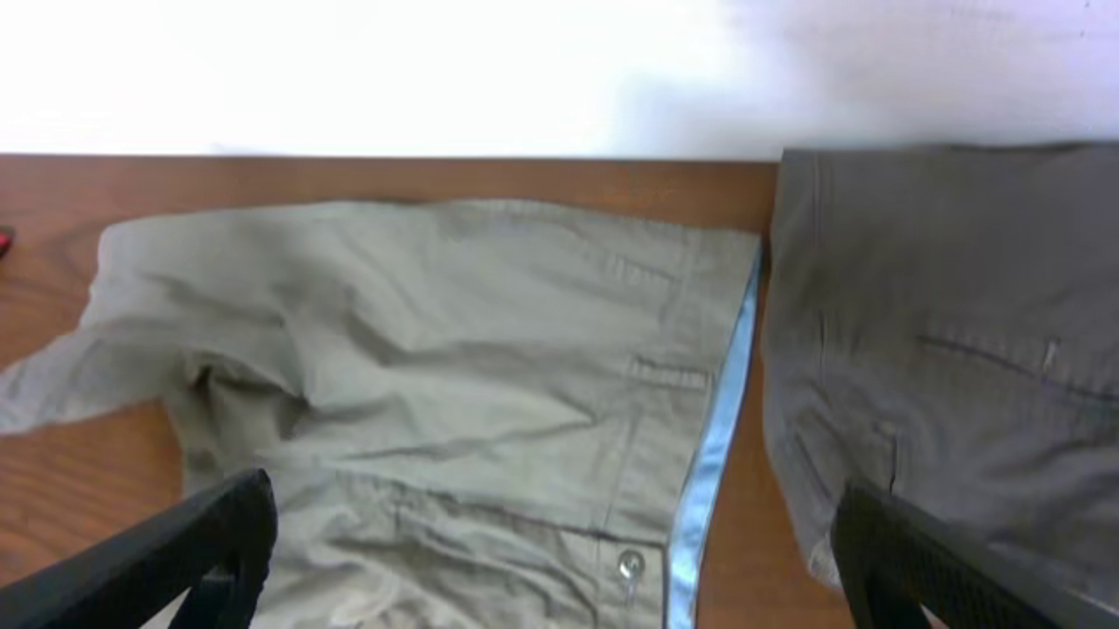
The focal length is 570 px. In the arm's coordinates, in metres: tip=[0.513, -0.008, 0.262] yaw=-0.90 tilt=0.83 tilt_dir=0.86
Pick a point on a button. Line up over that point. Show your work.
Button: at (628, 563)
Where the gripper would land: (645, 533)
Gap right in the image ≈ -0.011 m
Gap up in the image ≈ -0.017 m
Image right, in the arm's axes = (cos(yaw), sin(yaw)) = (cos(-0.90), sin(-0.90)) = (0.622, -0.783)
Image up, in the arm's axes = (-sin(yaw), cos(yaw)) = (0.783, 0.622)
Move = gap right × image right + gap up × image up = -0.011 × (0.622, -0.783) + (-0.017) × (0.783, 0.622) = (-0.020, -0.002) m
Target = tip + move = (0.513, -0.008) + (-0.020, -0.002) = (0.493, -0.010) m
Length of the move = √((-0.020)² + (-0.002)²) = 0.02010 m
Lined up to begin with (within 0.02 m)? 0.02010 ≥ 0.02, so no
